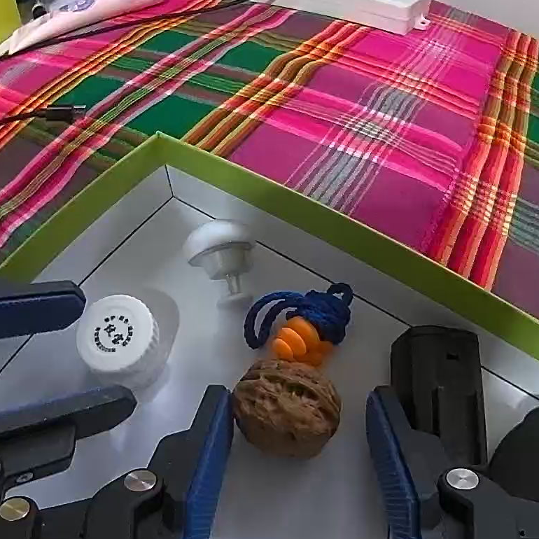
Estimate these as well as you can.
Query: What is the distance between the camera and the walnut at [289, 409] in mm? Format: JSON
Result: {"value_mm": 108}
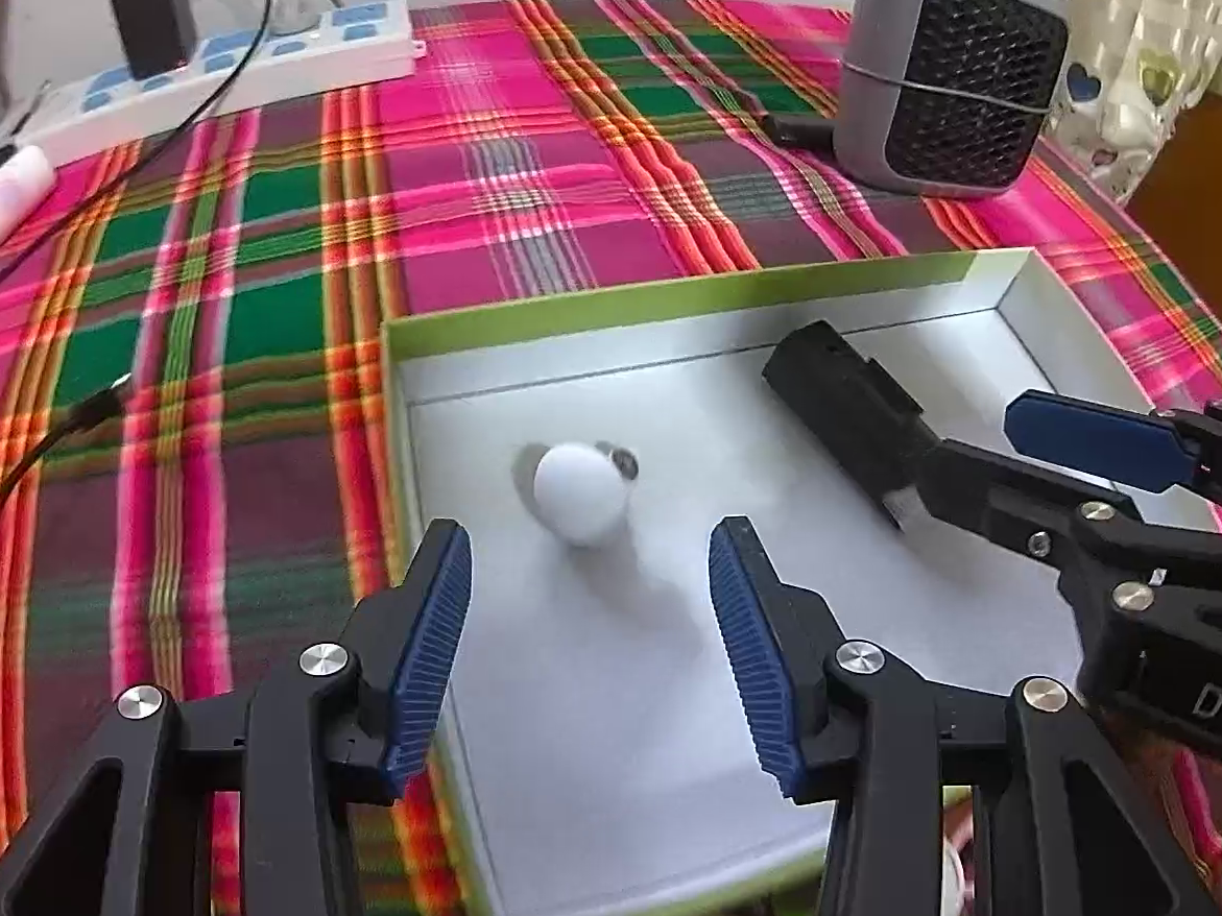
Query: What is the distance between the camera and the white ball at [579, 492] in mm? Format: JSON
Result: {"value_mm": 150}
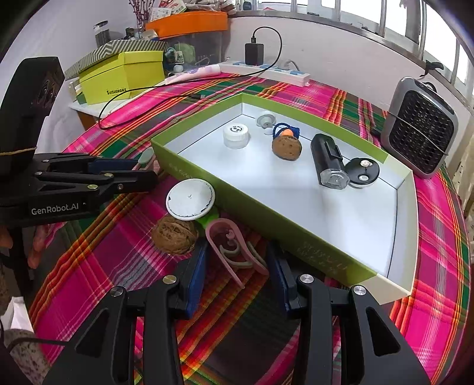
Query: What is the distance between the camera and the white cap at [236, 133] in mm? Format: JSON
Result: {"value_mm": 181}
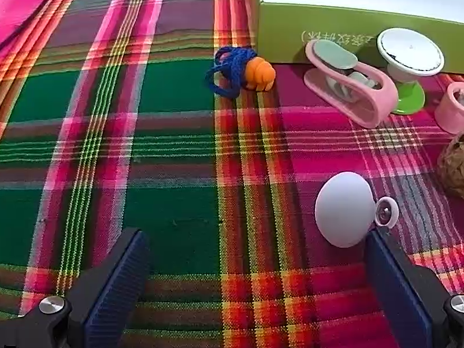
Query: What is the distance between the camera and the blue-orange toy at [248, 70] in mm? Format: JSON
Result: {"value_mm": 160}
